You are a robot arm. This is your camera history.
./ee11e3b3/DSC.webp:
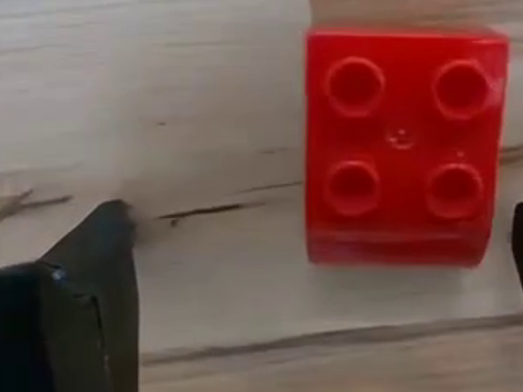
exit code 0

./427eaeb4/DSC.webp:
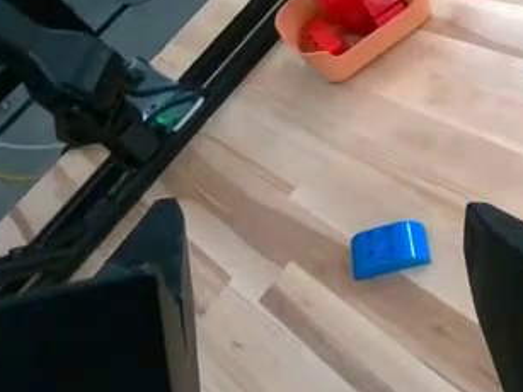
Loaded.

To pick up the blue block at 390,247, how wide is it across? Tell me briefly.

36mm, roughly.

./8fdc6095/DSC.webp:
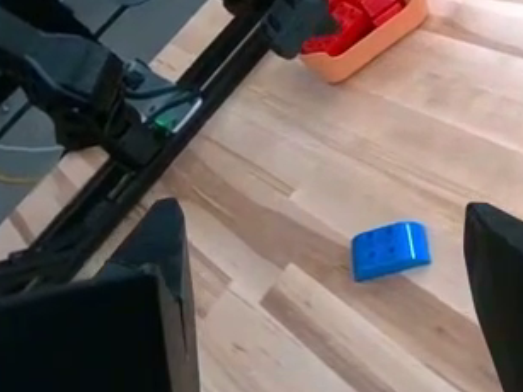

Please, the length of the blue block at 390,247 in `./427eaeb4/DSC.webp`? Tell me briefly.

Around 62mm long.

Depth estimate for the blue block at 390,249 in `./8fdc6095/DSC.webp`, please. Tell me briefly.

I'd say 425mm.

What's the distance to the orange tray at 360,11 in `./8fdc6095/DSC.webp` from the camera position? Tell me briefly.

Depth: 558mm.

